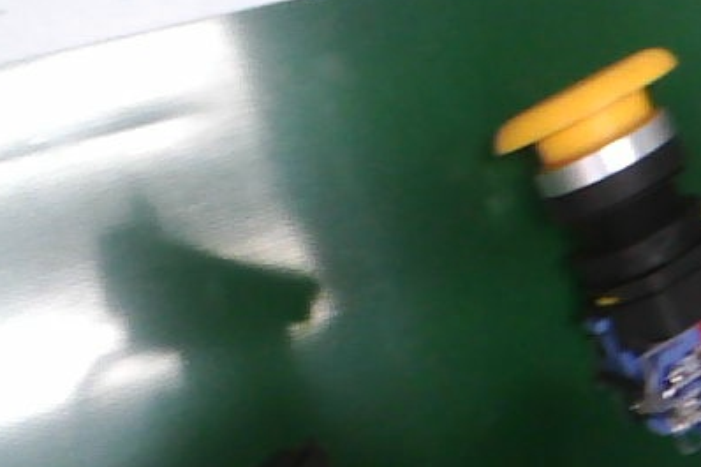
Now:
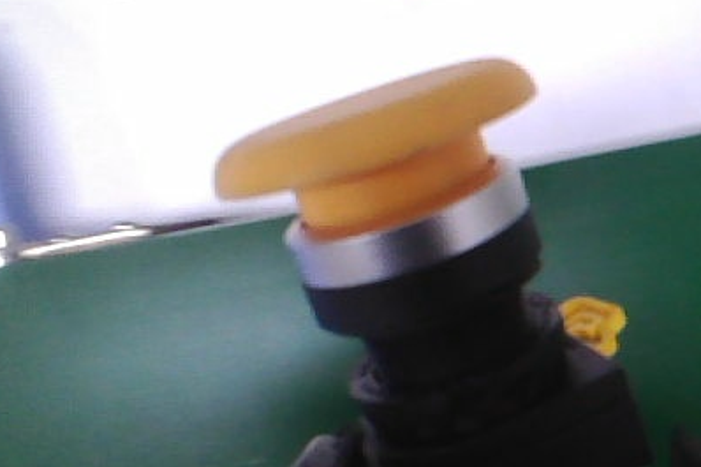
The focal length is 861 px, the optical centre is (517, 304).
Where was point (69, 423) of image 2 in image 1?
out of view
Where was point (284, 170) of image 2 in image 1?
moved
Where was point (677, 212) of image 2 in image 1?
out of view
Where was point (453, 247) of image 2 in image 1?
moved
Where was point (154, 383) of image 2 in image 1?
out of view
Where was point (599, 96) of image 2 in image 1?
out of view
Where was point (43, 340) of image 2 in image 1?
out of view
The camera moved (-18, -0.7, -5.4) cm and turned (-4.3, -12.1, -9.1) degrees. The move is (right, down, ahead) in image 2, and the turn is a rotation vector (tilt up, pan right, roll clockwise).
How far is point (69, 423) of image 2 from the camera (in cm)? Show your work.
Same point in image 1: out of view, so can't triangulate
Depth by eye ≈ 21.9 cm
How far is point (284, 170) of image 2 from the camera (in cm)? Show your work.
Same point in image 1: it moved, so can't triangulate
Depth by eye ≈ 9.8 cm
